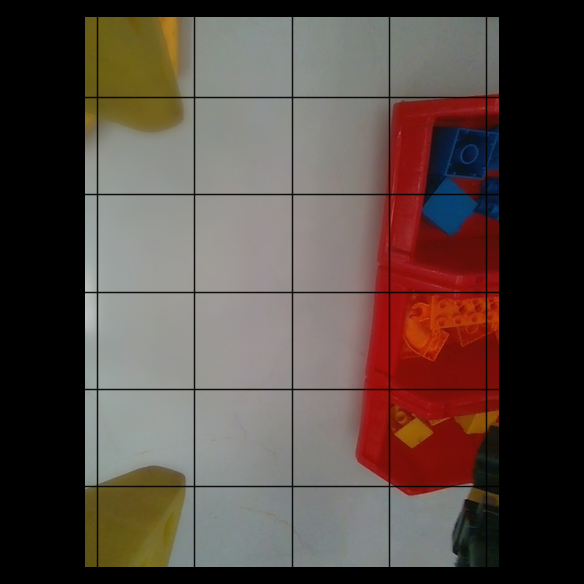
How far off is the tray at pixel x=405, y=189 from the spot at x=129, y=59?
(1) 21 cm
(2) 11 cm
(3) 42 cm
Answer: (1)
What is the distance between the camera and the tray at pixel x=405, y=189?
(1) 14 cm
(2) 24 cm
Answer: (2)
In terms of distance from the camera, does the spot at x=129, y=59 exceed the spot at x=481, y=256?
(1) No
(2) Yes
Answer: (1)
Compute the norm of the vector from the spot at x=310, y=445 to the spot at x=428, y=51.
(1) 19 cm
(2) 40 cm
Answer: (2)
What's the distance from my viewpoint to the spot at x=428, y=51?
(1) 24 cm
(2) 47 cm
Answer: (1)
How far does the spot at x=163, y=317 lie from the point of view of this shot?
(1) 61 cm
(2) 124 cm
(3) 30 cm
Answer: (3)
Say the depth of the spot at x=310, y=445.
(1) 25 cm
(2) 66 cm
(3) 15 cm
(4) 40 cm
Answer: (4)
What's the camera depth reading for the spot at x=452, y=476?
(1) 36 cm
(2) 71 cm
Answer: (1)
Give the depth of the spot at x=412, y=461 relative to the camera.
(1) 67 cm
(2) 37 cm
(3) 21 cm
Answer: (2)
